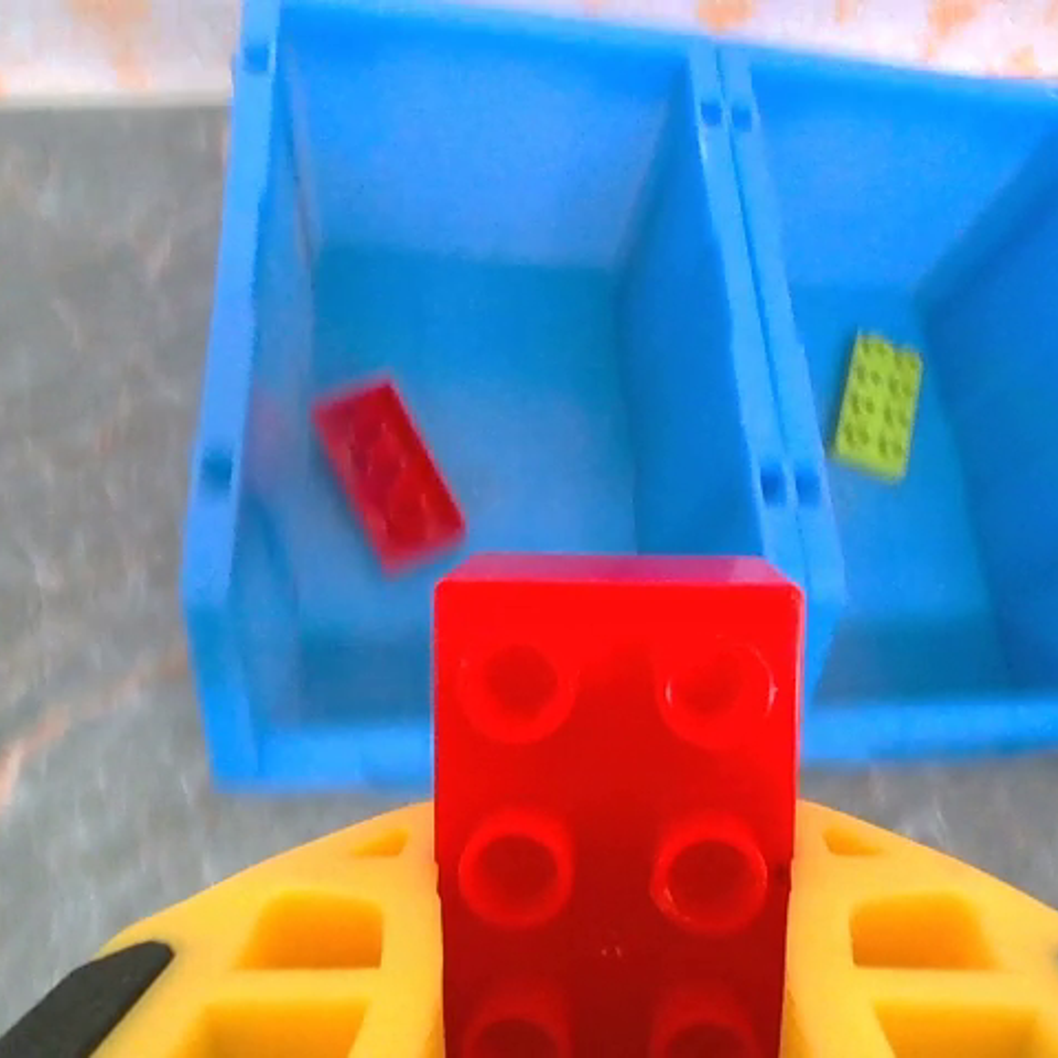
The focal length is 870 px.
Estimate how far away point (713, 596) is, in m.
0.07
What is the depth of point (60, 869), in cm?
26.1
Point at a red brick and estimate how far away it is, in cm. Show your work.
Location: (616, 816)
Endpoints: (435, 805), (794, 809)
Size in pixels = sqrt((794 - 435)^2 + (809 - 805)^2) = 359 px
Real size ≈ 2.8 cm
Distance = focal length * real size / size in pixels = 870 * 2.8 / 359 = 6.8 cm
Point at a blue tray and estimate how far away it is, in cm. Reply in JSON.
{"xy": [232, 508], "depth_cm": 20.0}
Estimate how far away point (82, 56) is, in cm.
36.8
